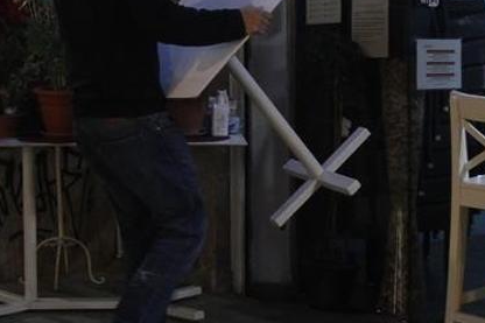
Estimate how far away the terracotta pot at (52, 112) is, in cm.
538.3
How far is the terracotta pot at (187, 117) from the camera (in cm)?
454.3
